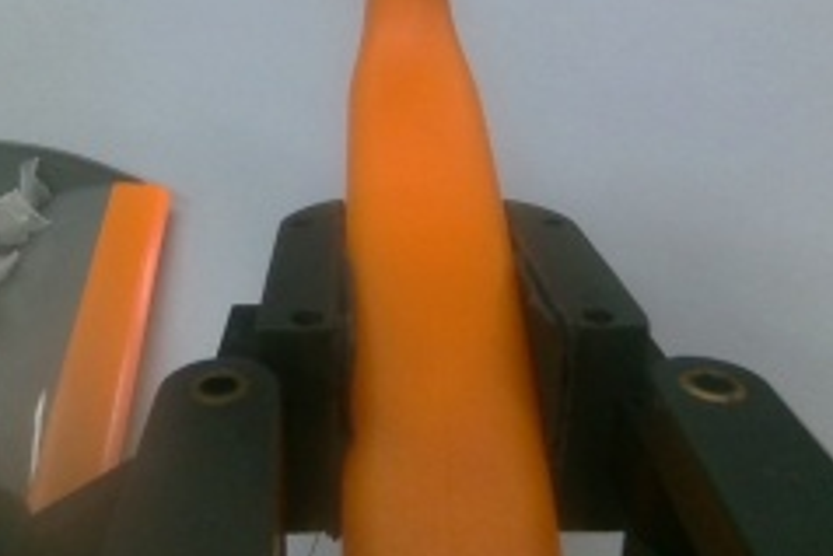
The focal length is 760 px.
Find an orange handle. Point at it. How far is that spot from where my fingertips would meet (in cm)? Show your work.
Where the fingertips would meet: at (416, 263), depth ≈ 11.2 cm
Orange handle: at (103, 361), depth ≈ 19.1 cm
Ahead = object depth − fingertip depth = 19.1 − 11.2 = 7.9 cm
Right of the fingertips ≈ -7.2 cm
Down from the fingertips ≈ 2.9 cm
Straight-line distance = √(ahead² + right² + down²) = √(7.9² + (-7.2)² + 2.9²) = 11.1 cm
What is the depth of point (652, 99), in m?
0.243
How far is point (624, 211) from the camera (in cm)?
21.3
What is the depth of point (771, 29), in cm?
25.9
